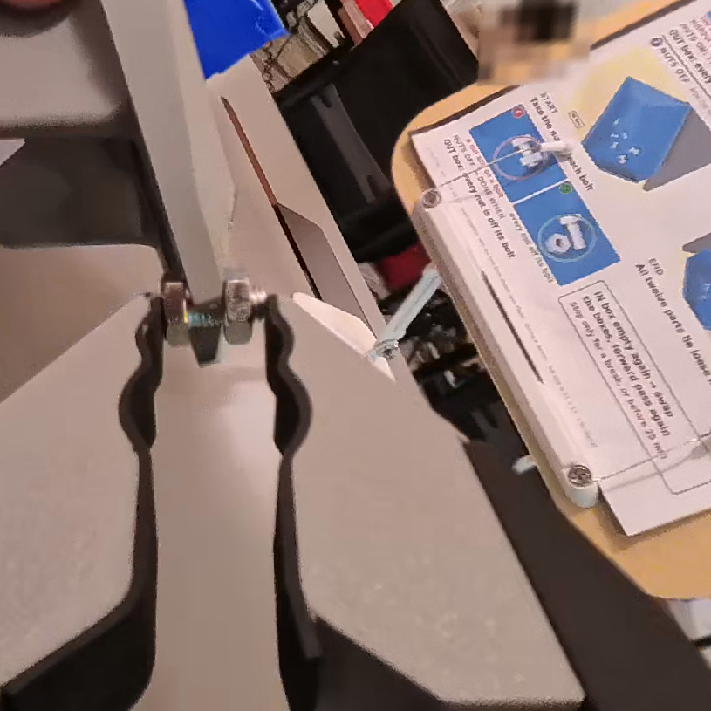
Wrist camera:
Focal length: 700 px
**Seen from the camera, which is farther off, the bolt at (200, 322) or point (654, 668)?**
the bolt at (200, 322)

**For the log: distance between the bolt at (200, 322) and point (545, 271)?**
approximately 35.5 cm

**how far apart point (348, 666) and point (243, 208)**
approximately 50.9 cm

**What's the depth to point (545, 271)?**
approximately 46.1 cm

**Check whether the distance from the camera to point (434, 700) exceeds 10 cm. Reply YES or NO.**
NO

